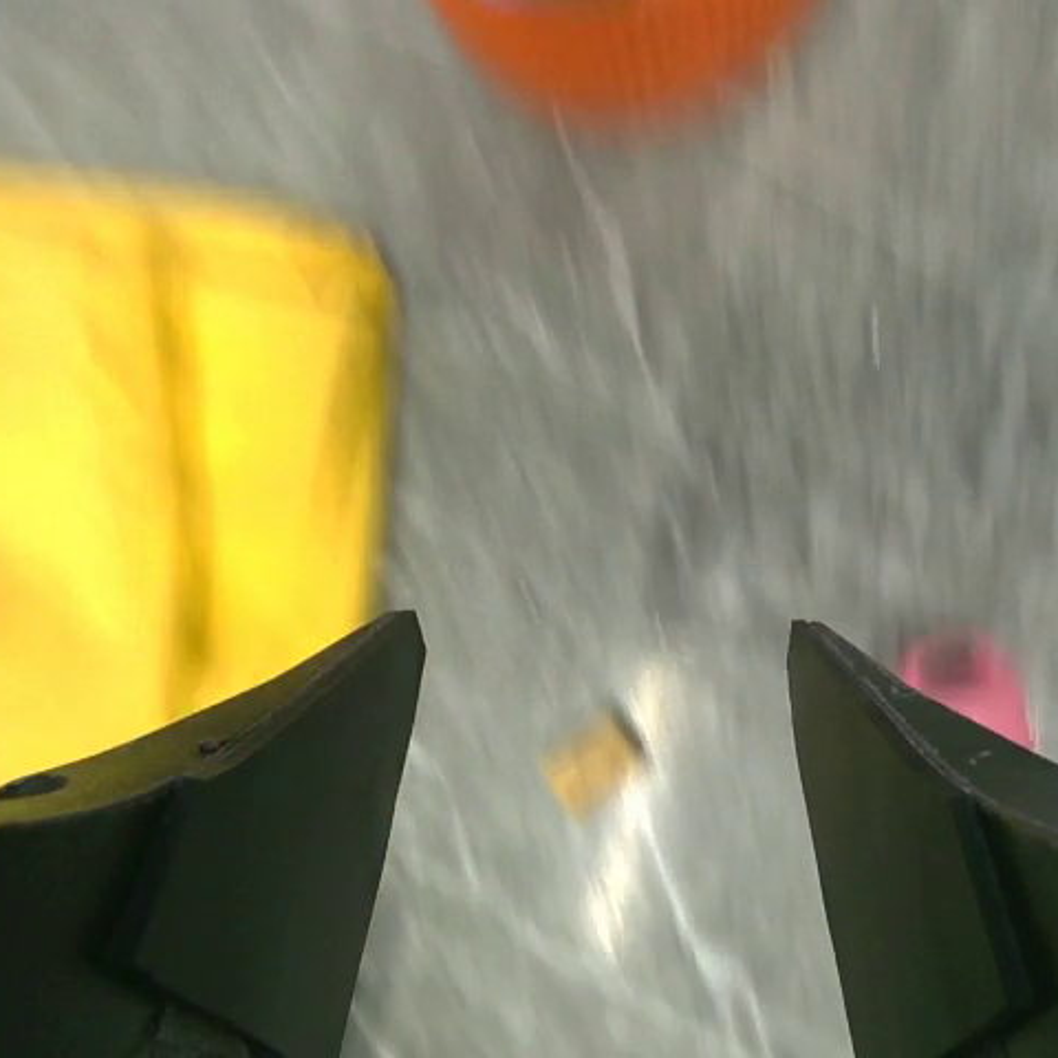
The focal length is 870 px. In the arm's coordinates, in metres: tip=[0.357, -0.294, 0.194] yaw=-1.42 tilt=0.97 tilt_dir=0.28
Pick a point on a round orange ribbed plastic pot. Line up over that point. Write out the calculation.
Round orange ribbed plastic pot: pixel (609, 60)
Where the gripper would land: (710, 619)
Error right in the picture: about -0.023 m
Error up in the picture: about 0.167 m
Picture right, in the arm's axes = (cos(yaw), sin(yaw)) = (cos(-1.42), sin(-1.42)) = (0.150, -0.989)
Picture up, in the arm's axes = (-sin(yaw), cos(yaw)) = (0.989, 0.150)
Move = error right * picture right + error up * picture up = -0.023 * (0.150, -0.989) + 0.167 * (0.989, 0.150) = (0.162, 0.048) m
Goal = tip + move = (0.357, -0.294) + (0.162, 0.048) = (0.519, -0.246) m
Length of the move = sqrt(0.162^2 + 0.048^2) = 0.169 m
Lined up to begin with (within 0.02 m)? 0.169 >= 0.02, so no
